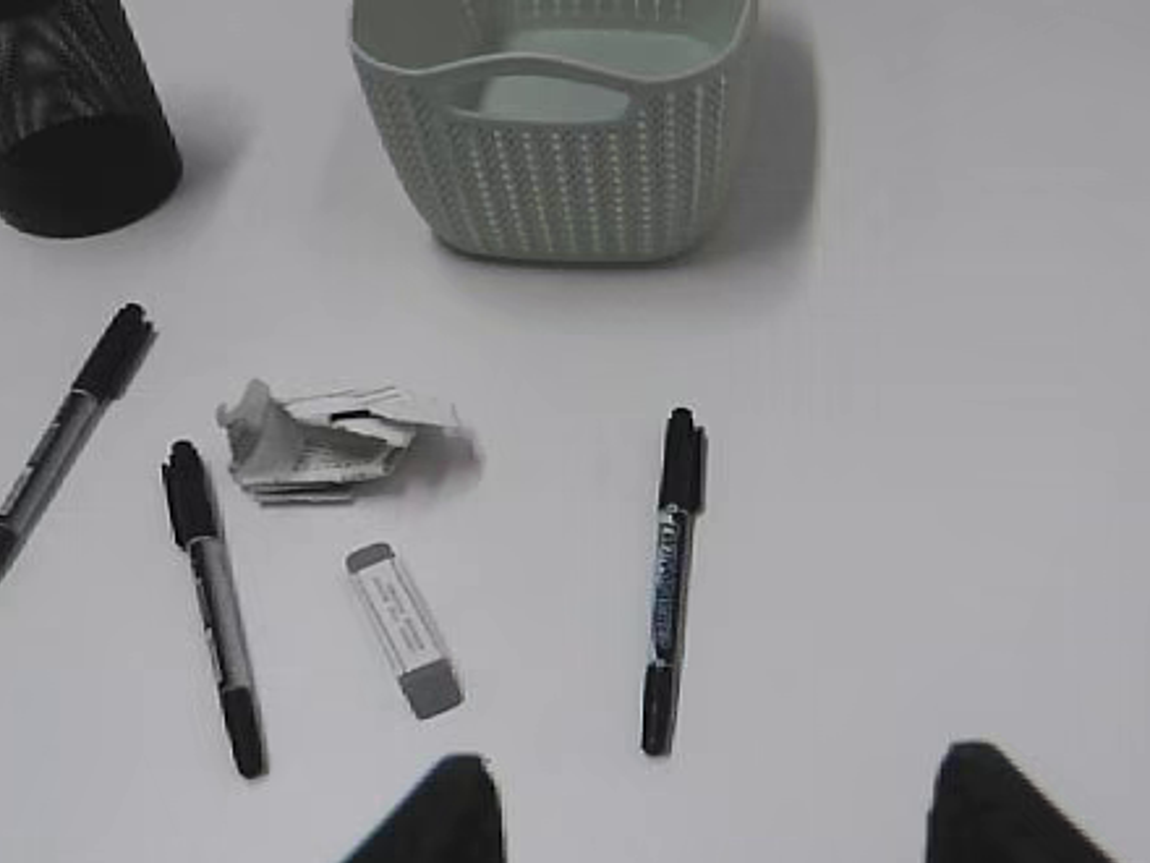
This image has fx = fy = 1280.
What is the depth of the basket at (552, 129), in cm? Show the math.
True size ≈ 13.4 cm
Edge pixels: (380, 132), (743, 132)
Size in pixels = 743 - 380 = 363 px
Distance from the camera = focal length · true size / size in pixels = 1280 · 13.4 / 363 = 47.3 cm
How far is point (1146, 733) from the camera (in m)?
0.385
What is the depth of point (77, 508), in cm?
44.1
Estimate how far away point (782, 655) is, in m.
0.402
